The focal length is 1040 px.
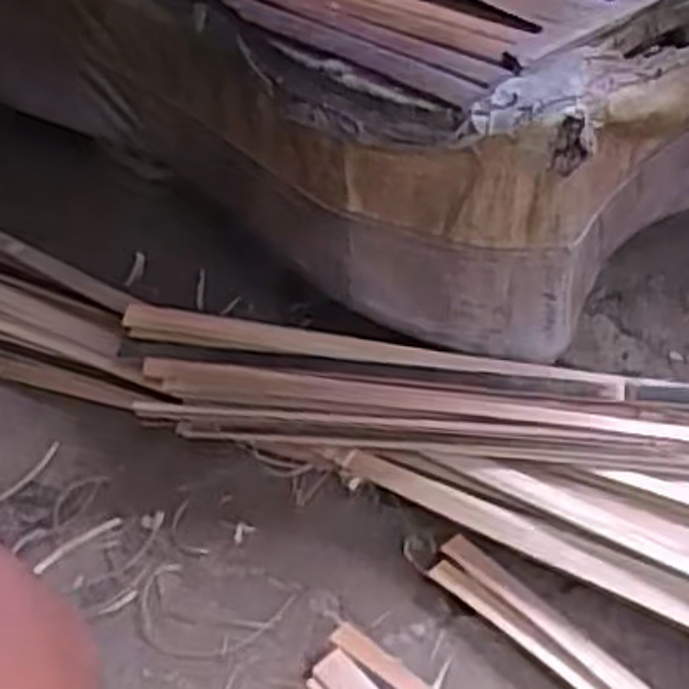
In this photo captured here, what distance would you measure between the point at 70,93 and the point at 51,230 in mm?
303

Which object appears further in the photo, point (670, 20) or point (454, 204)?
point (670, 20)

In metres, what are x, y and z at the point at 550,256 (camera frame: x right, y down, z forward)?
(0.157, -0.067, 0.787)

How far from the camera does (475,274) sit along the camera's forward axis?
810mm

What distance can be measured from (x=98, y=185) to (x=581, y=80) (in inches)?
30.86

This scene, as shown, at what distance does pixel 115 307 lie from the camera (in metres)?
1.018

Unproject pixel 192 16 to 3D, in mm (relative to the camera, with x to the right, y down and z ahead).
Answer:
(-140, -301, 949)

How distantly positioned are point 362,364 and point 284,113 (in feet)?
0.706

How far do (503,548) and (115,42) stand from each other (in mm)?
633

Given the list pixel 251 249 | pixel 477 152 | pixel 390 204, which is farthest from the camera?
pixel 251 249

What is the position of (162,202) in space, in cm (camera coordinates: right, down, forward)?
(-22.1, -17.4, 129.2)

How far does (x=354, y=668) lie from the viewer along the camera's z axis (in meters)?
0.724

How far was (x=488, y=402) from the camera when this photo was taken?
2.728 ft

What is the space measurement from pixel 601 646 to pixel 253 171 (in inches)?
19.46

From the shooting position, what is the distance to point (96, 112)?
3.775 feet

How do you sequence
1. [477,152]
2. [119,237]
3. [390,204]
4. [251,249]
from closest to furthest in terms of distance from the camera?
[477,152] < [390,204] < [251,249] < [119,237]

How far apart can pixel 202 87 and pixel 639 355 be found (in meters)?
0.490

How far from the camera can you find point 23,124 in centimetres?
141.7

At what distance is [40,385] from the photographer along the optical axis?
991 mm

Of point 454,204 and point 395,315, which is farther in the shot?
point 395,315

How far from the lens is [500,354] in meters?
0.847

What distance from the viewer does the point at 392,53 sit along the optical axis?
31.52 inches

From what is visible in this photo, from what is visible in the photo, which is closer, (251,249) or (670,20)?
(670,20)
